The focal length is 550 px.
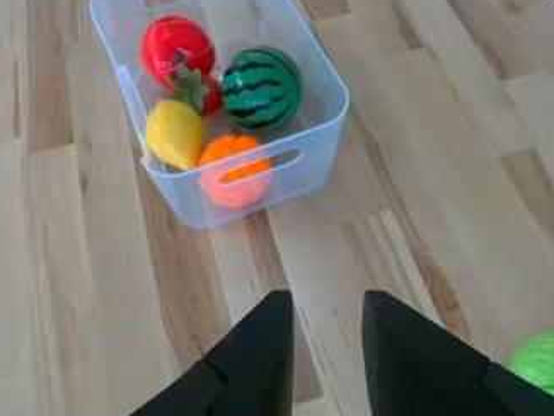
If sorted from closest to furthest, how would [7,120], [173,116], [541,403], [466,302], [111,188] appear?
[541,403] < [466,302] < [173,116] < [111,188] < [7,120]

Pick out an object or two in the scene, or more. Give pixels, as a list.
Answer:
- clear tupperware [224,74]

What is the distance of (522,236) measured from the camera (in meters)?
0.39

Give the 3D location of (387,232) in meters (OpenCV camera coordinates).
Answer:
(0.079, 0.018, 0.394)

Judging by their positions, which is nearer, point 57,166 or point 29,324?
point 29,324

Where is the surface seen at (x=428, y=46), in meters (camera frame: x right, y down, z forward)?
(0.134, -0.142, 0.489)

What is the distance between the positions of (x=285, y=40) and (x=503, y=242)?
244 mm

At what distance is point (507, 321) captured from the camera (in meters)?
0.35

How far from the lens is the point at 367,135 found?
1.447 feet

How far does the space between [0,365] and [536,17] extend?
521mm

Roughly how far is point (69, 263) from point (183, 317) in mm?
98

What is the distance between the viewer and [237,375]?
0.229 ft

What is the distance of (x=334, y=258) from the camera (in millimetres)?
386

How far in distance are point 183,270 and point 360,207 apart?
13.6 centimetres

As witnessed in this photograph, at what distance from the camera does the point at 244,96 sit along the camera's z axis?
0.40 m

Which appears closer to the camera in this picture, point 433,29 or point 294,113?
point 294,113

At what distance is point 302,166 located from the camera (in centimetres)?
37.6

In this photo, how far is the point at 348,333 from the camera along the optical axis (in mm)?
357
